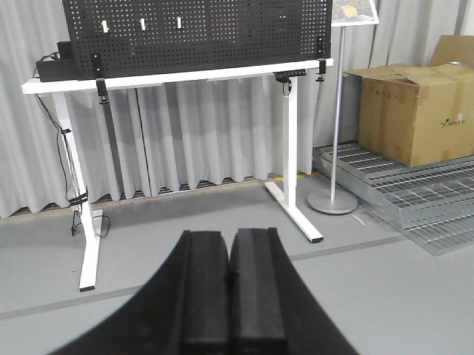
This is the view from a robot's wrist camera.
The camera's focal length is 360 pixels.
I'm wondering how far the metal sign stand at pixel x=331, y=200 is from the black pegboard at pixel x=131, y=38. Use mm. Straight line: 1371 millimetres.
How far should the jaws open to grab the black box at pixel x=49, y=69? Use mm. Somewhere near 68 millimetres.
